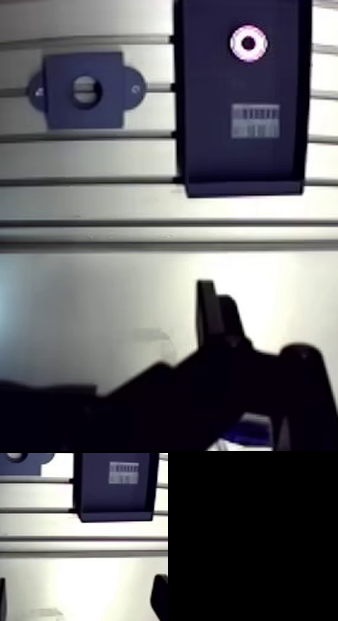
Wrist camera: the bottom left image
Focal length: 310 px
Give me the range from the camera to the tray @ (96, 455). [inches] ~18.3 inches
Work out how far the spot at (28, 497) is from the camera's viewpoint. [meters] ~0.476 meters
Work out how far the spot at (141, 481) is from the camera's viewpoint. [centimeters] ~49.8 centimeters
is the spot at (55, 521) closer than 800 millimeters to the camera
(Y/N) Y
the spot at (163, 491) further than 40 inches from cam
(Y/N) N
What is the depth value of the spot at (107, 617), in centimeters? ~60.1 centimeters
